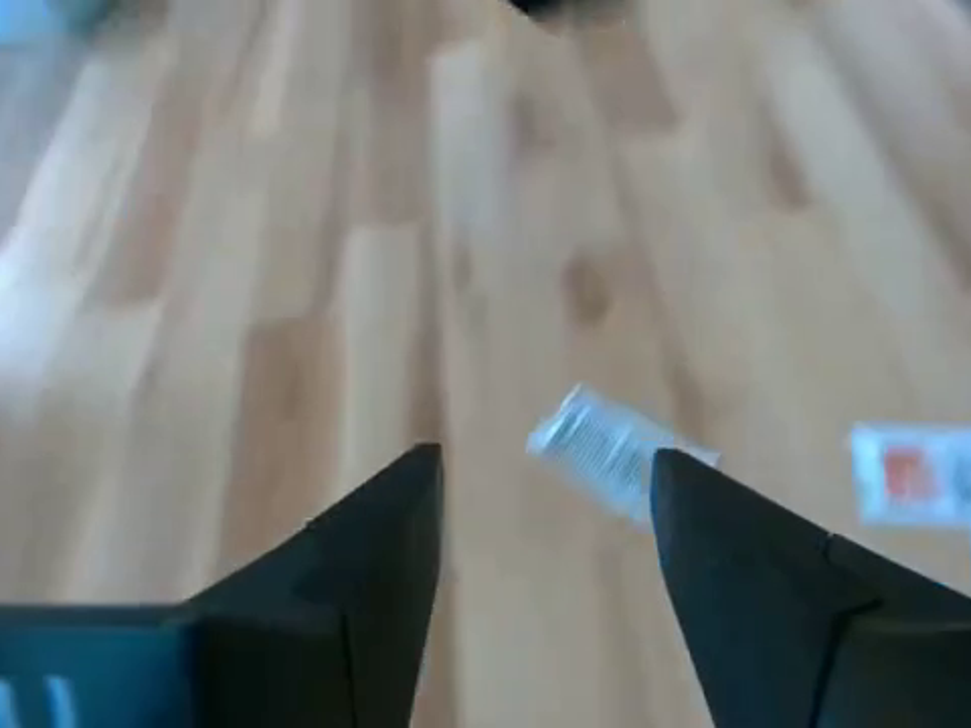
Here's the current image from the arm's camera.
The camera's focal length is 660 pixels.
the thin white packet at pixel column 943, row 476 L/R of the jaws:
right
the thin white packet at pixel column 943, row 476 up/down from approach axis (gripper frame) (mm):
down 59
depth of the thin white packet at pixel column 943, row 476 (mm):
230
